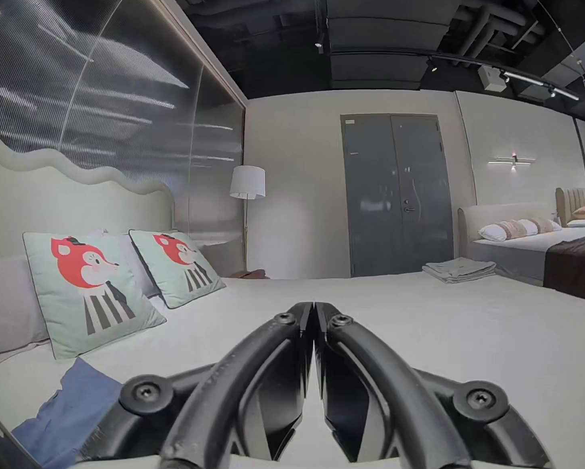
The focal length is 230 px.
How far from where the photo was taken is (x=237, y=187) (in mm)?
2207

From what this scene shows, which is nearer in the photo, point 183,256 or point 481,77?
point 183,256

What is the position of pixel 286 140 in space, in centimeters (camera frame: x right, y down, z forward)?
(-10.7, -126.4, 292.9)

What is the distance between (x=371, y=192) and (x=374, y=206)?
0.609 feet

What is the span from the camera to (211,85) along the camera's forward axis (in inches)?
81.70

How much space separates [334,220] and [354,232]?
0.292 meters

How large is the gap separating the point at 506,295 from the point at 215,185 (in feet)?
8.175

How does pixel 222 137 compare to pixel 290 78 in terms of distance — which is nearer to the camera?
pixel 222 137

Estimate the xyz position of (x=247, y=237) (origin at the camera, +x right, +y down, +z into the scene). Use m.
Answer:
(-0.603, 0.046, 3.031)

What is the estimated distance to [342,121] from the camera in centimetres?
277.9

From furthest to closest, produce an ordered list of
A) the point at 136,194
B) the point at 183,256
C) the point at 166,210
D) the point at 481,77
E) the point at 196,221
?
the point at 481,77 → the point at 196,221 → the point at 166,210 → the point at 136,194 → the point at 183,256

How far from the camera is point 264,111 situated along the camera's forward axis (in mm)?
2987

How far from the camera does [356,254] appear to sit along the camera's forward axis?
279.1 centimetres

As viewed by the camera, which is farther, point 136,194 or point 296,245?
point 296,245

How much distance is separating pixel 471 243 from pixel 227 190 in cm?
308.7

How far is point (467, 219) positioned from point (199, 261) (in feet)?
9.676

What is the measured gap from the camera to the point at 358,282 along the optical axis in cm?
116.5

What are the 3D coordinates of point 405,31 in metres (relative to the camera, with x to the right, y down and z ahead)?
(1.114, -2.087, 1.498)

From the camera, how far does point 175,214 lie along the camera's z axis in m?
1.664

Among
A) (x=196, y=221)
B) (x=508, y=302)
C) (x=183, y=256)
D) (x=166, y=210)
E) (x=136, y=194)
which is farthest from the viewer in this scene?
(x=196, y=221)

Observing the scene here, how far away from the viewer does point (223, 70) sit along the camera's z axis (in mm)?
2154

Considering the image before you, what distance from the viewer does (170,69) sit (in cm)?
138.8

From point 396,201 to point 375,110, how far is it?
132.8 cm
